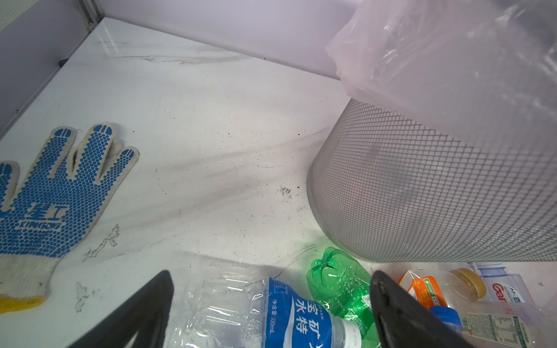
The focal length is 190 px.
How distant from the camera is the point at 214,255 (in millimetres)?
266

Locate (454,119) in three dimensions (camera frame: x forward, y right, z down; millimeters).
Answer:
(106, 98, -26)

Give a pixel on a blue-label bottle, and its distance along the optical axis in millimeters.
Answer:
(286, 307), 218 millimeters

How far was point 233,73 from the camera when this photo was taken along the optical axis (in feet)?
1.392

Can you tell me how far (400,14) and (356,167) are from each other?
0.439 ft

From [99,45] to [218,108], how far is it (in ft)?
0.841

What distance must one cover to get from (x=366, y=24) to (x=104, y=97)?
406 millimetres

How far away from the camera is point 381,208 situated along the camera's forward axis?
205 millimetres

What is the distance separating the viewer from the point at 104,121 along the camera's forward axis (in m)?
0.314

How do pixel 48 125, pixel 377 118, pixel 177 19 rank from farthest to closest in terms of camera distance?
pixel 177 19, pixel 48 125, pixel 377 118

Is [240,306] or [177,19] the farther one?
[177,19]

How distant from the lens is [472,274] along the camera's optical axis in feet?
0.958

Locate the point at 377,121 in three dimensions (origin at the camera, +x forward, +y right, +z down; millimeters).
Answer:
(179, 95, -43)

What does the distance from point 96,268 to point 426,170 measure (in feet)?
1.166

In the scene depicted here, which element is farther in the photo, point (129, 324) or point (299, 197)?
point (299, 197)

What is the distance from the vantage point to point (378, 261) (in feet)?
0.986

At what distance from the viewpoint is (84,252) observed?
0.777 feet

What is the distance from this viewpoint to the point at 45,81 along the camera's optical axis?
0.342 m
